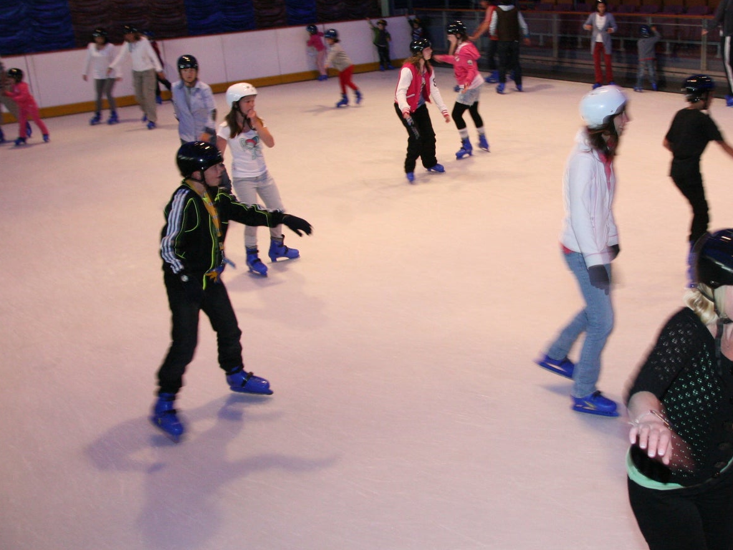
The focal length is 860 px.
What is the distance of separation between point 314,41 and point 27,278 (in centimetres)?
1065

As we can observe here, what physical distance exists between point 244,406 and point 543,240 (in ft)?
9.10

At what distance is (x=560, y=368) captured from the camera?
4206mm

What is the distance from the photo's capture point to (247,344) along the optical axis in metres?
5.07

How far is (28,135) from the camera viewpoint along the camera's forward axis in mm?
12368

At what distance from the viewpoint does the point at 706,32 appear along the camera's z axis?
11554 millimetres

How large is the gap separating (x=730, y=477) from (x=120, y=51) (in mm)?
12336

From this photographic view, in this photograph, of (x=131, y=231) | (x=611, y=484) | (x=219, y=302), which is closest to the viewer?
(x=611, y=484)

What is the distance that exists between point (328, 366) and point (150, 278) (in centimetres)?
221

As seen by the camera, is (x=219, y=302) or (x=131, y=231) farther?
(x=131, y=231)

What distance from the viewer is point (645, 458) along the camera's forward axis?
203 cm

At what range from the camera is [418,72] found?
7.31 meters

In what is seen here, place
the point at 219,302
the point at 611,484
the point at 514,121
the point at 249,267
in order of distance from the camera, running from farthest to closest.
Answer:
the point at 514,121
the point at 249,267
the point at 219,302
the point at 611,484

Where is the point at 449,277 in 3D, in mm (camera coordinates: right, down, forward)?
(560, 17, 5668)

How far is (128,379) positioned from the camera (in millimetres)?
4815

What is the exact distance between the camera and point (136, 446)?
411cm

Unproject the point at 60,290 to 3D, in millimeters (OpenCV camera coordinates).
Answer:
(-2070, 96, 6297)

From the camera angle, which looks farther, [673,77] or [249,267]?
[673,77]

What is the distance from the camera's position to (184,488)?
3714mm

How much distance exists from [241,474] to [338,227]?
3533 millimetres

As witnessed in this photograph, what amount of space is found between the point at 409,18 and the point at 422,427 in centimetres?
1485

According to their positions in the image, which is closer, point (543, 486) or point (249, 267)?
point (543, 486)

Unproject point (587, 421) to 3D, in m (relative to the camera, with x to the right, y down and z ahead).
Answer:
(0.99, 0.66, 3.78)
